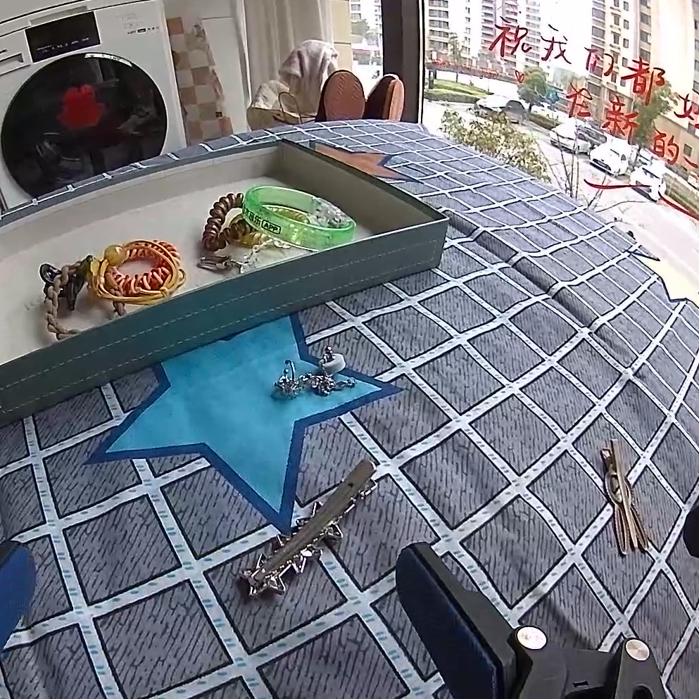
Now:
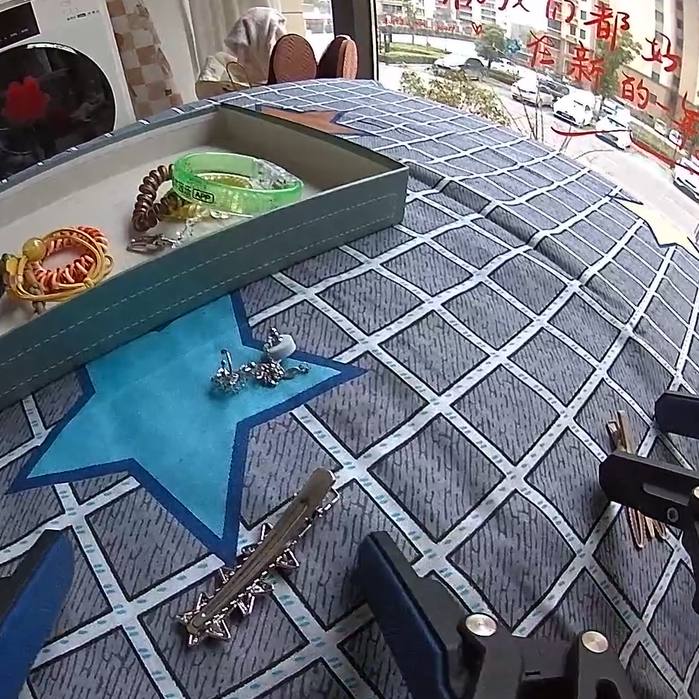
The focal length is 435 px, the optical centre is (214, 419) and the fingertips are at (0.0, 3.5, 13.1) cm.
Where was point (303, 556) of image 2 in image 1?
[346, 530]
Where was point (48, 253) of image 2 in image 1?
[124, 260]
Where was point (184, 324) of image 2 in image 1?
[250, 336]
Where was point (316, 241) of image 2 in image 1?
[365, 276]
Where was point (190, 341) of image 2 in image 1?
[255, 351]
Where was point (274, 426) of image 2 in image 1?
[325, 427]
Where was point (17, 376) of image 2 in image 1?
[100, 365]
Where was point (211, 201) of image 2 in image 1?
[277, 232]
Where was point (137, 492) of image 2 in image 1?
[208, 470]
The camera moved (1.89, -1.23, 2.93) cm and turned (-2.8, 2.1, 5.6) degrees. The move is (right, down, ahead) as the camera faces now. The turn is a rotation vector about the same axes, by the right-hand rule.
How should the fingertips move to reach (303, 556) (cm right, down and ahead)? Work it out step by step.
In image 1: (346, 530)
Lens distortion: small
With the camera's turn undone = (346, 530) rotated by (2.8, -2.1, -5.6) degrees = (336, 494)
Shift in y = 494 - 556 = -62 px
Pixels from centre = 494 - 419 = 75 px
Depth = (focal length × move down - pixels from centre × move ahead) / shift = (435 × (-1.23) - 75 × 2.93) / (-62) = (-535.05 - 219.75) / (-62) = -754.8 / (-62) = 12.2 cm
Right of the camera ≈ 2.6 cm
Down from the camera ≈ 4.0 cm
Offset = (right, down, depth) - fingertips = (2.6, 4.0, 12.2) - (0.0, 3.5, 13.1) = (2.6, 0.5, -0.9) cm
Would closing now pinch that exact spot? maybe
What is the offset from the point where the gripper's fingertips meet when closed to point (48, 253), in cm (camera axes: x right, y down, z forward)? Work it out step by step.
In image 1: (124, 260)
Lens distortion: too large to triangulate
Depth ≈ 23.5 cm
Right of the camera ≈ -10.0 cm
Down from the camera ≈ -10.0 cm
Offset = (right, down, depth) - fingertips = (-10.0, -10.0, 23.5) - (0.0, 3.5, 13.1) = (-10.0, -13.5, 10.4) cm
Would closing now pinch that exact spot? no
